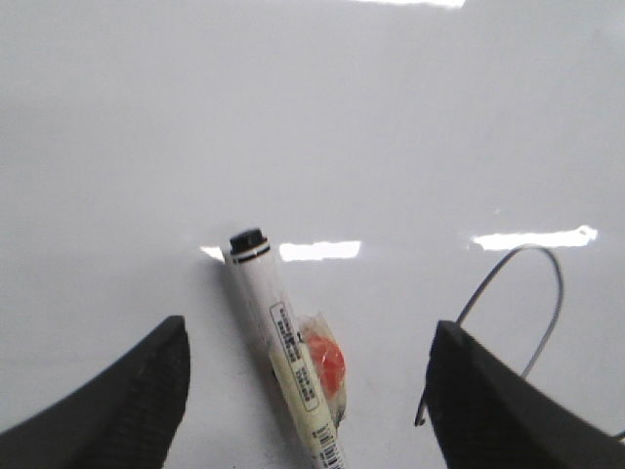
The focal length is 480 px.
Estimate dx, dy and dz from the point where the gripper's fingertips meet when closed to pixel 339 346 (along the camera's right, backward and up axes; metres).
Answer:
(0.012, -0.091, -0.023)

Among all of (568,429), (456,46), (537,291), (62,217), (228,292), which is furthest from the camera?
(537,291)

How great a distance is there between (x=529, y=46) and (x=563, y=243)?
9.5 cm

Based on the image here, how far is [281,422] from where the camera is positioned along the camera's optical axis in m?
0.206

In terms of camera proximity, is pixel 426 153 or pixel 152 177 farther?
pixel 426 153

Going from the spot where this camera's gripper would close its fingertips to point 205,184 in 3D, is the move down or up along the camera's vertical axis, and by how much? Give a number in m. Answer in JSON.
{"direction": "up", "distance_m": 0.045}

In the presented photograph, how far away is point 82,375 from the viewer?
0.179 metres

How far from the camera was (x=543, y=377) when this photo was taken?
0.240m

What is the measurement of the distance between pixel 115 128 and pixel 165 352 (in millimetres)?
109

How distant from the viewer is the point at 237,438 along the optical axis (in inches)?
7.85

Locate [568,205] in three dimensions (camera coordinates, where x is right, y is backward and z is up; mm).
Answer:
(124, -236, 5)

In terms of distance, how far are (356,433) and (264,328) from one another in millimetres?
73

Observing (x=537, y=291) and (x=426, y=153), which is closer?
(x=426, y=153)

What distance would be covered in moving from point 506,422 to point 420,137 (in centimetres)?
14.9

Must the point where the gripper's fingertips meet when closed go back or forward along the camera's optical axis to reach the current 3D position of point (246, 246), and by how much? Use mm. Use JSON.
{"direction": "forward", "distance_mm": 57}

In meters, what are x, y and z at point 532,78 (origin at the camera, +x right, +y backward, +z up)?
(0.102, -0.225, 0.063)

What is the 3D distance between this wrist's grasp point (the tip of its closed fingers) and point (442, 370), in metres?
0.031

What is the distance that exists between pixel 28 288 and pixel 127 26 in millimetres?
98

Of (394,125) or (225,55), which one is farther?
(394,125)

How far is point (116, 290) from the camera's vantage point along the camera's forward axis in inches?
6.99

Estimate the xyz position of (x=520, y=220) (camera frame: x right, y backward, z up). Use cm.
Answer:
(9.8, -22.8, -0.3)

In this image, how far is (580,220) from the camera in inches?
9.39

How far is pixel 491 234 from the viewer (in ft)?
0.736

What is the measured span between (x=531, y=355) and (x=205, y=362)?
0.514 ft

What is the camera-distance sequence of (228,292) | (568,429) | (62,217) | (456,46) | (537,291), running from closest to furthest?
(568,429)
(62,217)
(228,292)
(456,46)
(537,291)

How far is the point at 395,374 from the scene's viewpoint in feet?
0.711

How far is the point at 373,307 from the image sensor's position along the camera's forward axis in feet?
0.690
